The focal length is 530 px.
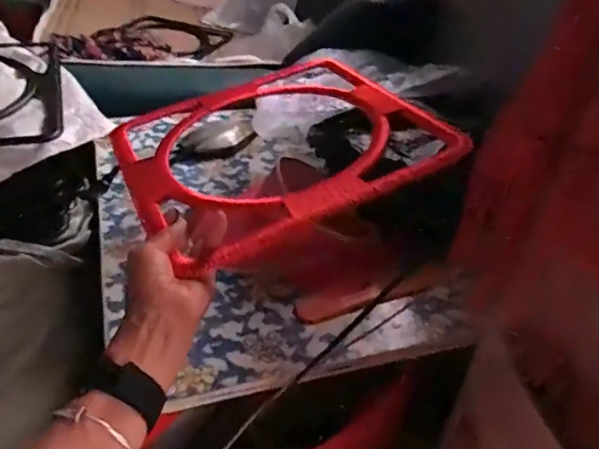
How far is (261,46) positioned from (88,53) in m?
0.428

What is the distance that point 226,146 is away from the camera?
92.7 cm

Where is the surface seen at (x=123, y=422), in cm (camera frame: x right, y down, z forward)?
(-11.5, 12.9, 34.4)

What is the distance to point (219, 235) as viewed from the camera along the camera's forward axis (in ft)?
1.530

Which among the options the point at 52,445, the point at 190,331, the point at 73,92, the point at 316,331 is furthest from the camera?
the point at 73,92

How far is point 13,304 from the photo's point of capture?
0.676 meters

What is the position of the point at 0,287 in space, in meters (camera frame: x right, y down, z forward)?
(-0.377, 0.079, 0.654)

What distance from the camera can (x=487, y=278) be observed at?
0.611m

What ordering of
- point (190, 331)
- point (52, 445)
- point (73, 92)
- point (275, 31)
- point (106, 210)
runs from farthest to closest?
point (275, 31)
point (106, 210)
point (73, 92)
point (190, 331)
point (52, 445)

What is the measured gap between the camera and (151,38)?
1.369m

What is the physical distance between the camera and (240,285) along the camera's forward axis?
0.664m

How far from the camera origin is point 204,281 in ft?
1.492

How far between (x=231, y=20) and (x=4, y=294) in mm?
1420

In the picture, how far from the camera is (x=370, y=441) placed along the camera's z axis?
2.798 ft

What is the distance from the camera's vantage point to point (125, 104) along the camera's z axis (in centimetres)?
107.4

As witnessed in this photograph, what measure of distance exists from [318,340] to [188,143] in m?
0.462

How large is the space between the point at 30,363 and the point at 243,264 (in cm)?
33.6

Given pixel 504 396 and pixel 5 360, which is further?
pixel 5 360

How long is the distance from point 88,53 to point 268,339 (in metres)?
0.998

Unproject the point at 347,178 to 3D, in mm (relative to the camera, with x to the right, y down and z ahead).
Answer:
(48, -47, 532)

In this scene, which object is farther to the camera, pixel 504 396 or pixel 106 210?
pixel 106 210

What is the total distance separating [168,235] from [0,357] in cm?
40.7
